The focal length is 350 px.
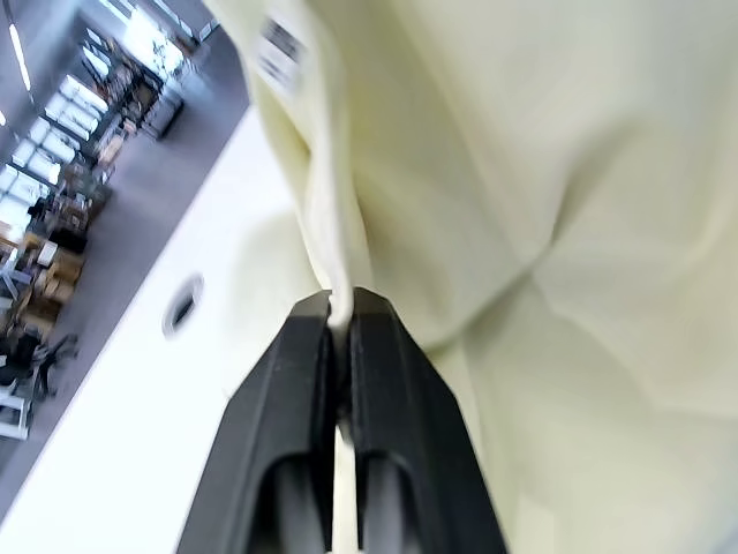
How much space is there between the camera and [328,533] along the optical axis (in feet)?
0.21

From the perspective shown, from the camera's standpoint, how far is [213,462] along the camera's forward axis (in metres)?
0.06

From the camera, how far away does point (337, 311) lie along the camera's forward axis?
7.5cm

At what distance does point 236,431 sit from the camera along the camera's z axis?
60 mm

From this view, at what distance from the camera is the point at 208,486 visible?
5.4 centimetres

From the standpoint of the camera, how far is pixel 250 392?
63 mm

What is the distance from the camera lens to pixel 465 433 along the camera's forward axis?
59 millimetres

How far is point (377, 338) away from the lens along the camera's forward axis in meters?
0.07

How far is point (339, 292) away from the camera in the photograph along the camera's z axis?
0.08 meters
